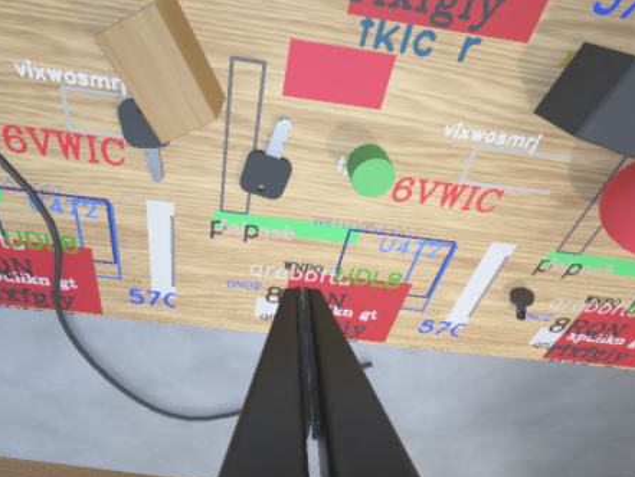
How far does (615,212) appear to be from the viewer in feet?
0.71

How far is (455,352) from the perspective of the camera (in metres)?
0.33

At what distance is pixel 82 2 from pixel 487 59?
0.19m

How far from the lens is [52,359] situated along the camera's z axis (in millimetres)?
297

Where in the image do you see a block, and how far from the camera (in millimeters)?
[163,68], 144 millimeters

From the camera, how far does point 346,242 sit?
0.25 metres

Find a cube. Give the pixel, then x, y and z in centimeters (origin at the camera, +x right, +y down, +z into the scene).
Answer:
[615, 98], at (12.1, -5.8, 17.3)

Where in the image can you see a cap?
(370,170)

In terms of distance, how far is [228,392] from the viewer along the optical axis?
34.2cm

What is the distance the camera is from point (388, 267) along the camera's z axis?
0.27 m

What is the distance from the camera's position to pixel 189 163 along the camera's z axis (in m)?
0.21

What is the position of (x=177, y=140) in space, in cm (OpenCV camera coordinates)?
(-7.7, -5.3, 19.7)

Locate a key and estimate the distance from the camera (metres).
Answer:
(268, 166), 0.208 metres

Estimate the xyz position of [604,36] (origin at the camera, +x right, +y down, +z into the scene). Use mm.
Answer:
(129, -93, 191)

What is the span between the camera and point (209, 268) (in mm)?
253
